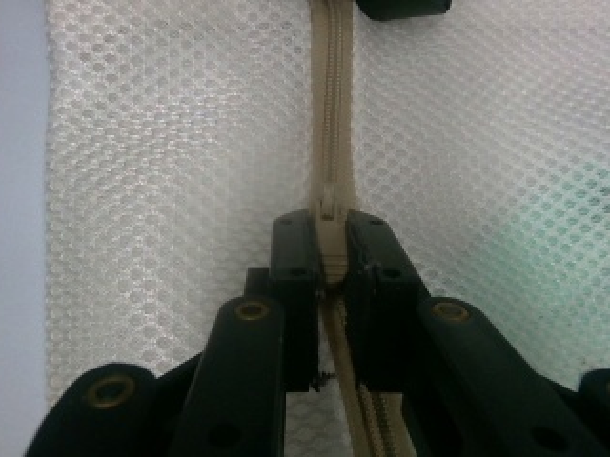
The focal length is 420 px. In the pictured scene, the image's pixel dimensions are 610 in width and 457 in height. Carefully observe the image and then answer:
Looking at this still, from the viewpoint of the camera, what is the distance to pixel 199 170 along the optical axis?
0.390 ft

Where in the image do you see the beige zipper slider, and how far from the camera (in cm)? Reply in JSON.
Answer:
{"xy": [326, 210], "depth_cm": 10.4}

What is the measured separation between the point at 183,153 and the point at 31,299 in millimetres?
58

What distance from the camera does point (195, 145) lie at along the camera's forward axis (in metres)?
0.12

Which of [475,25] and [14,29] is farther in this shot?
[475,25]

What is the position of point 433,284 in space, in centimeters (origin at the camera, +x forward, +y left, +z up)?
(12.5, -3.8, -1.7)

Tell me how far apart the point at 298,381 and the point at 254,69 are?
9.2 cm

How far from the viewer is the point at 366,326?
0.242ft

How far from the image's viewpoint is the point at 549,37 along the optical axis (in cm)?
14.5

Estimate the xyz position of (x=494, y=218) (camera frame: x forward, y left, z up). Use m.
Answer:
(0.132, -0.059, 0.003)

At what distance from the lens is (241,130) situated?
4.85 inches

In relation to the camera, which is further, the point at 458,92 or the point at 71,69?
the point at 458,92

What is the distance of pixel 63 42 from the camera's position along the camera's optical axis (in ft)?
0.36

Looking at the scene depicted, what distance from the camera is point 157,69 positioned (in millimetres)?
120

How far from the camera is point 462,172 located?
0.13 metres

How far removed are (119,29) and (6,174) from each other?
0.05m

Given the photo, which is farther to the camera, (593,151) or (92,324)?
(593,151)
